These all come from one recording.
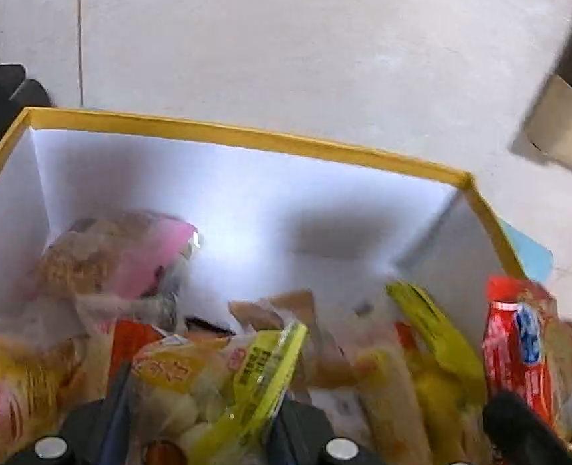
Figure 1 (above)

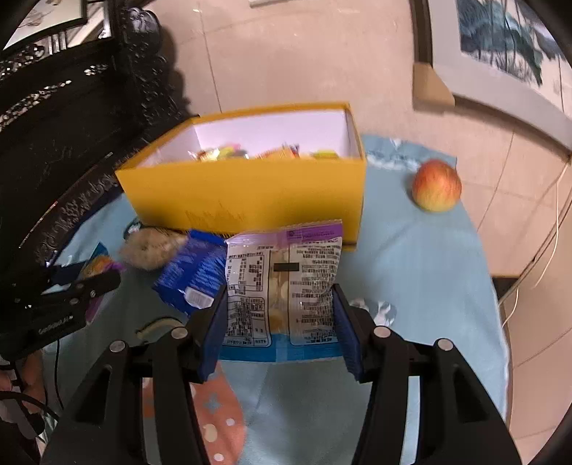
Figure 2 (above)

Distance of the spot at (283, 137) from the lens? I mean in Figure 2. 0.398 metres
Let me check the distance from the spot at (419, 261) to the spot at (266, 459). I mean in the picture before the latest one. 0.298 metres
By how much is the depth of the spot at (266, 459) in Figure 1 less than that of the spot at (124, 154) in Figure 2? 0.339 metres
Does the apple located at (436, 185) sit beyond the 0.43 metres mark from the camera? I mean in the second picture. nope
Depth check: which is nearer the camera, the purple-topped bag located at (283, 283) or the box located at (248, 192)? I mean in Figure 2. the purple-topped bag
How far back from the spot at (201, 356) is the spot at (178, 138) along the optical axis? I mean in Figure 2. 0.308 metres
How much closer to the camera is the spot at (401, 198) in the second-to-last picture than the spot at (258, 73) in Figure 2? 0.116 metres
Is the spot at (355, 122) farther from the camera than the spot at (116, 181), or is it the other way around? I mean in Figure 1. the spot at (355, 122)
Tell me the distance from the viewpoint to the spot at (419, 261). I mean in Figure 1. 0.357 metres
